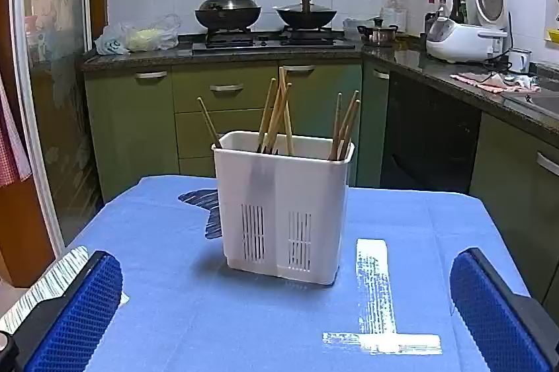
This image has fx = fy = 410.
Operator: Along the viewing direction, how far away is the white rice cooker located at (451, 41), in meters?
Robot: roughly 1.484 meters
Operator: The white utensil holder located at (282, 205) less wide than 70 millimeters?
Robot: no
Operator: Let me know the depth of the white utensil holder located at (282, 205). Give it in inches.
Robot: roughly 16.6 inches
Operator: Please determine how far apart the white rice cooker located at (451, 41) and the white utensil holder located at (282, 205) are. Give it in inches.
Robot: roughly 52.9 inches
